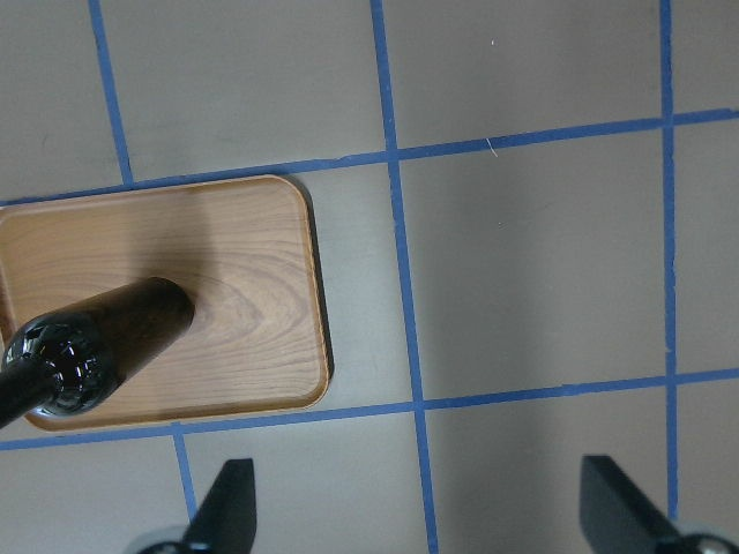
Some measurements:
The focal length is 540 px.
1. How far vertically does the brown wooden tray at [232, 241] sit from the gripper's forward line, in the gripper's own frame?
up 5.3 cm
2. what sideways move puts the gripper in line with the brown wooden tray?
left 14.5 cm
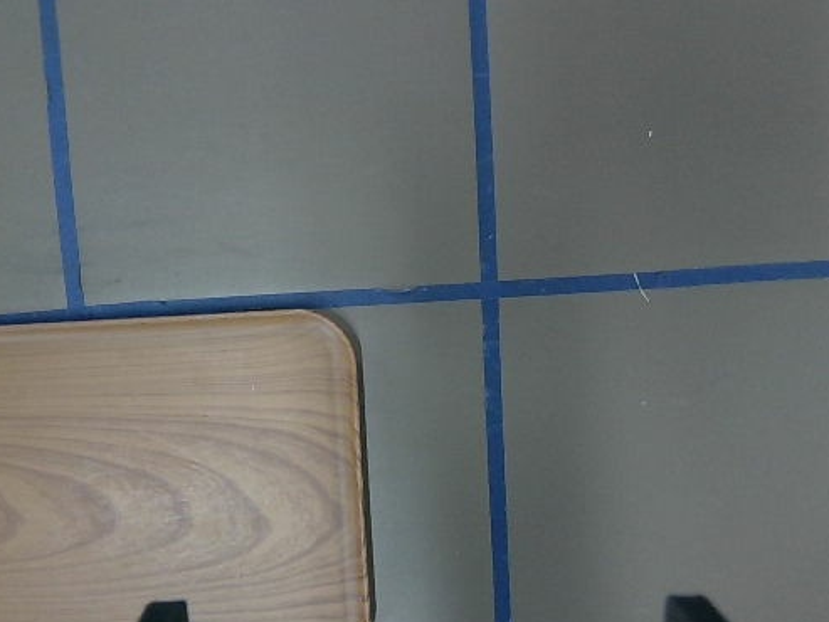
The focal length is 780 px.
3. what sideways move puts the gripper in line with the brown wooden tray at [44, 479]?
left 20.4 cm
